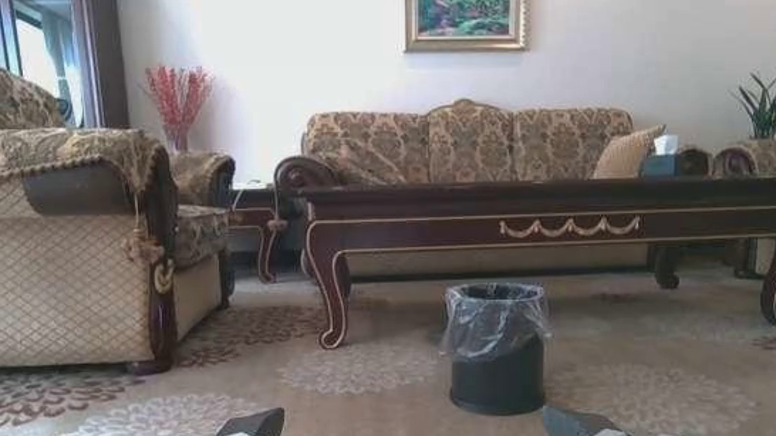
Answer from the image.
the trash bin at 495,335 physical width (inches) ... 9
